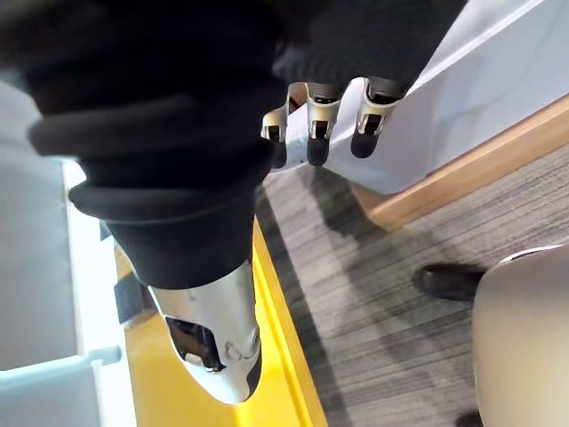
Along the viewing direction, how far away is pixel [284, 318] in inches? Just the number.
20.7
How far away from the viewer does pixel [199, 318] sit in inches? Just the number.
2.8
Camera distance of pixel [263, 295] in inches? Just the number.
20.3
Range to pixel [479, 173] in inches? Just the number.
17.4
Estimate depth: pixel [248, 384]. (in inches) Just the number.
3.7
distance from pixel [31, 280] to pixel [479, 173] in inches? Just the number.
49.9
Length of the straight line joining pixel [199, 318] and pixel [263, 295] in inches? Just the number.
18.0
